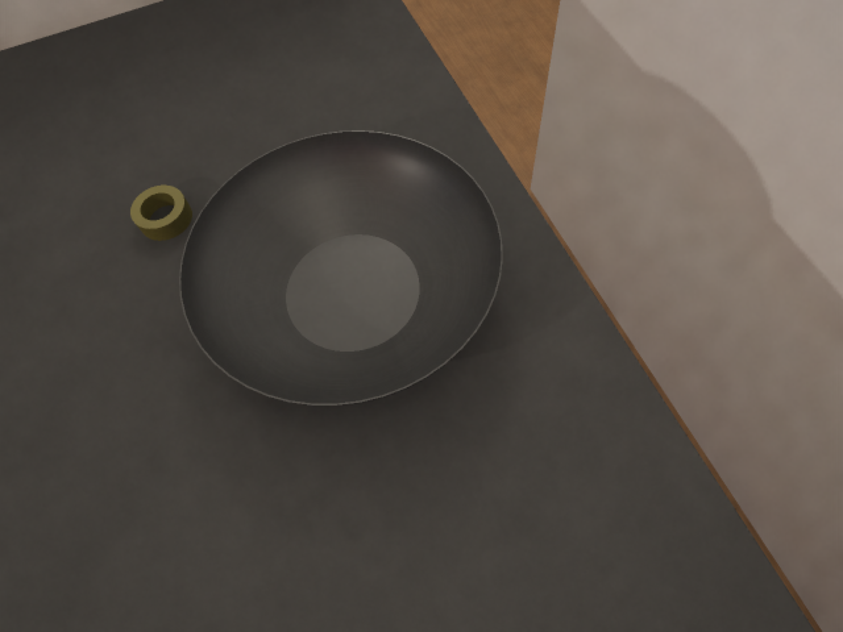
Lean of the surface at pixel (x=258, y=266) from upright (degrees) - 57°
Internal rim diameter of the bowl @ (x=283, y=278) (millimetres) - 249 millimeters
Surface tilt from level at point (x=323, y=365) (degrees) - 32°
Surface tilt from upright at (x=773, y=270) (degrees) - 0°
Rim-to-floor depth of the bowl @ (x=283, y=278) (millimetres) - 61 millimeters
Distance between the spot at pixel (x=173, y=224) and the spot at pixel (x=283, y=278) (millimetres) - 120 millimeters
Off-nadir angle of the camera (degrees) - 28°
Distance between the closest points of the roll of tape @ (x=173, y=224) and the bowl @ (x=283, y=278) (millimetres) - 66 millimeters
